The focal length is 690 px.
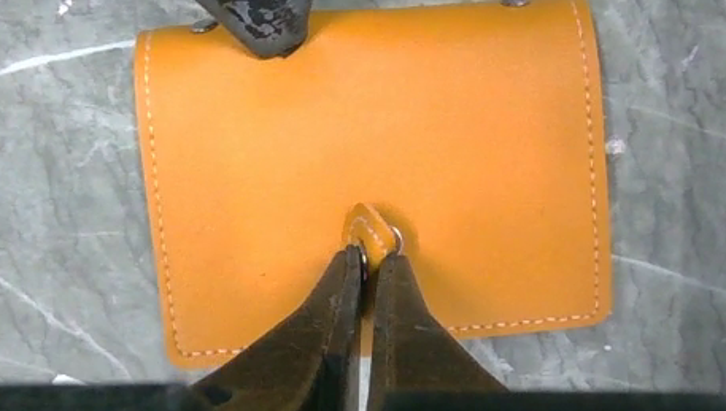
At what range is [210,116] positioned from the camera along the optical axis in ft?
0.511

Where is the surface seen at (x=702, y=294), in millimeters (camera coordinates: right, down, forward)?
(93, 24, 185)

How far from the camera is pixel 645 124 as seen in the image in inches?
6.83

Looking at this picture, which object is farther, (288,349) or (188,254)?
(188,254)

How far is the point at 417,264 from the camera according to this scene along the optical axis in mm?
159

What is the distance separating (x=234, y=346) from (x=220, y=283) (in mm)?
15

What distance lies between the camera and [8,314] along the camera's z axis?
19.0 cm

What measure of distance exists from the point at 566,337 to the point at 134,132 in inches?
5.00

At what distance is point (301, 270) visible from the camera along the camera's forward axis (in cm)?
15.9

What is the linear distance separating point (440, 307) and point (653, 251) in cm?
6.5

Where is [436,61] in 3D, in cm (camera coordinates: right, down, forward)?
(1.7, -3.3, 15.5)

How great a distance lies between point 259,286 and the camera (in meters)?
0.160

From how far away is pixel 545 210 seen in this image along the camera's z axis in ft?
0.522

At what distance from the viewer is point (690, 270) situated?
183mm

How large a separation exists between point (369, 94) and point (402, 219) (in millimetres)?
30

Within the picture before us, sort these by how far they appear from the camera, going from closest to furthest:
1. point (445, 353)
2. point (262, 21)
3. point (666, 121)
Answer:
point (445, 353), point (262, 21), point (666, 121)

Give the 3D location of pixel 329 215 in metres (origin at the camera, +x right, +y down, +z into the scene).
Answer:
(-0.007, 0.002, 0.158)

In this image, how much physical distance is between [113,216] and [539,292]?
0.110 metres

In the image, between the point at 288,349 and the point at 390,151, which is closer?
the point at 288,349

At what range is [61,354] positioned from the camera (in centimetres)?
19.3

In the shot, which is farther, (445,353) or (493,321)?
(493,321)

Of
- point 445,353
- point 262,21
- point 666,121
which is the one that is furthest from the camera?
point 666,121

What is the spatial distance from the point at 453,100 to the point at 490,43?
1.5 cm
